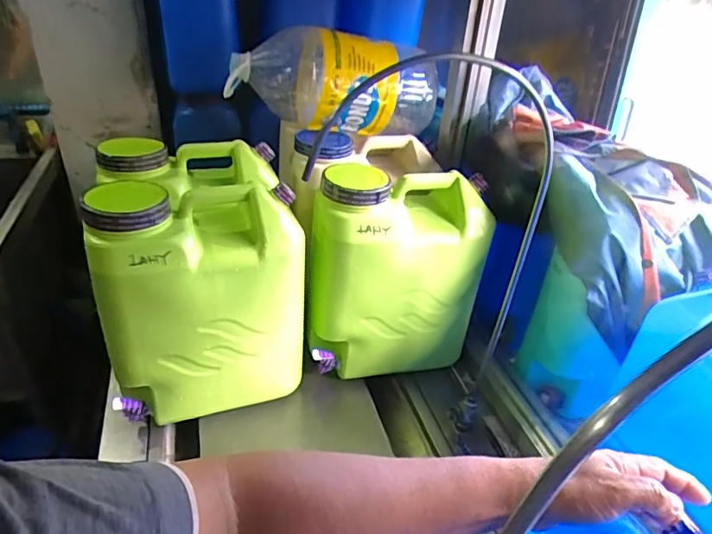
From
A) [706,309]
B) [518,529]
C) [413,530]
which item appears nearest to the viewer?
[518,529]

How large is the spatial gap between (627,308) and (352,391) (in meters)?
0.553

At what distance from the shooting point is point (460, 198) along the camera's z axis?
95.8cm

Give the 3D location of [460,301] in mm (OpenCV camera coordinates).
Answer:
(212, 71, 1019)

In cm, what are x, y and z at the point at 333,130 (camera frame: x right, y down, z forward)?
(-4.8, -29.5, 109.5)

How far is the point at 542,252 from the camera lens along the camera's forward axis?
0.972 metres

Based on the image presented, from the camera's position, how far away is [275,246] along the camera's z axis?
81.6 cm

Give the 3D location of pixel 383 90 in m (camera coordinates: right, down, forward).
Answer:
(0.057, -0.372, 1.066)

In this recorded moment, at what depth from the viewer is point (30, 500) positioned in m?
0.229

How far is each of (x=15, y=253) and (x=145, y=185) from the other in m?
0.867

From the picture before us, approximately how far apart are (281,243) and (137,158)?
35.3 centimetres

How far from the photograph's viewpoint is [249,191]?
0.836m

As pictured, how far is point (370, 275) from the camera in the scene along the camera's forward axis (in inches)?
36.02

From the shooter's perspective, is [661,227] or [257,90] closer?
[661,227]

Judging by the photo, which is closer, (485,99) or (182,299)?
(182,299)

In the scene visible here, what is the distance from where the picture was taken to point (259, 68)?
1.108 meters

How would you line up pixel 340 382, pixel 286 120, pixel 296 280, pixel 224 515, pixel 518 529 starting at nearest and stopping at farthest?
1. pixel 518 529
2. pixel 224 515
3. pixel 296 280
4. pixel 340 382
5. pixel 286 120

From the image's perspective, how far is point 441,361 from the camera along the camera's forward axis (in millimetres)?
1105

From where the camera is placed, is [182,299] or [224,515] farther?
[182,299]

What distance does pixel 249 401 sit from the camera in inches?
38.21

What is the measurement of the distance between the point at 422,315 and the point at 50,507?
0.816 m

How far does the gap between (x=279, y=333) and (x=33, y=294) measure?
3.319 feet

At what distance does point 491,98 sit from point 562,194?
299mm
